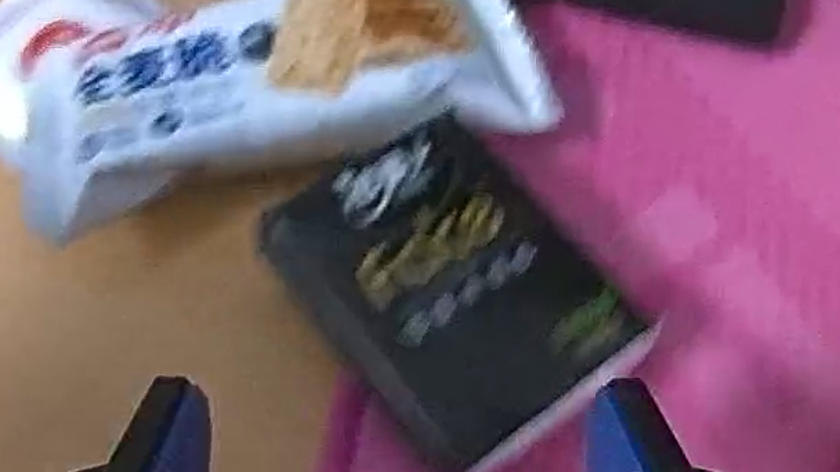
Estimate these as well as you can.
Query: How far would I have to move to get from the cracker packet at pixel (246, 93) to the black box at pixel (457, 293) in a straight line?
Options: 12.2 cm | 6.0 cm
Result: 6.0 cm
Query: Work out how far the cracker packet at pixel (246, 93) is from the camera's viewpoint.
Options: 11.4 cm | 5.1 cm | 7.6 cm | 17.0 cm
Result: 17.0 cm
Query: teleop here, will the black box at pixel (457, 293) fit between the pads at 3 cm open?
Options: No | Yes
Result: No
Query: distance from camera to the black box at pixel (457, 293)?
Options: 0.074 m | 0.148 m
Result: 0.148 m
